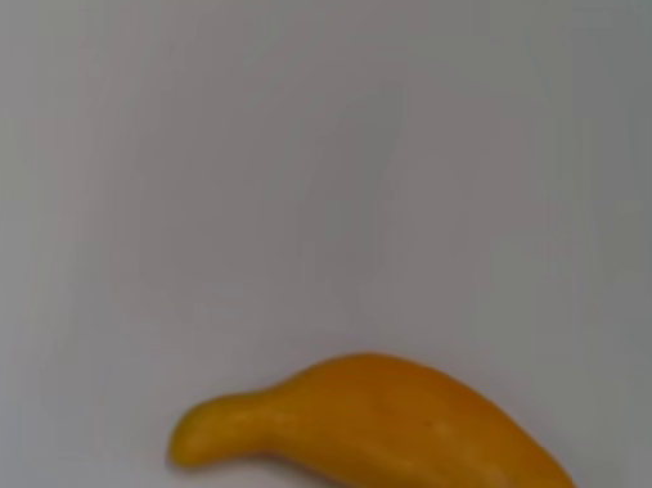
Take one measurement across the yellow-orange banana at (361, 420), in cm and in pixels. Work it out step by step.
Actual size ≈ 8.8 cm
Opposite edges: (180, 420), (512, 420)
Size in pixels = 512 − 180 = 332 px
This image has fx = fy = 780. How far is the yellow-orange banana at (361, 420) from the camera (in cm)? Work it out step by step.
Depth = focal length × actual size / size in pixels = 780 × 8.8 / 332 = 20.7 cm
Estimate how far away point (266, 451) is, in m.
0.204
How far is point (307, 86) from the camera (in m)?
0.295
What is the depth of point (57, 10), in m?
0.284
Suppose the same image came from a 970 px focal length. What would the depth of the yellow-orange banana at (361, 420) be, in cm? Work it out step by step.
Depth = focal length × actual size / size in pixels = 970 × 8.8 / 332 = 25.7 cm
